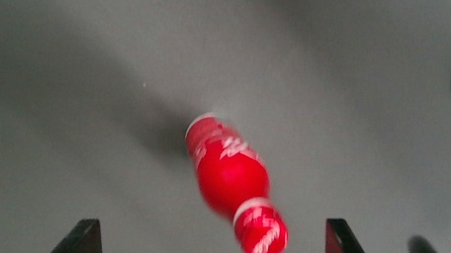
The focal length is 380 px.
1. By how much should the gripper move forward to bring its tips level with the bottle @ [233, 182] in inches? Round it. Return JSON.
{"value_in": 3}
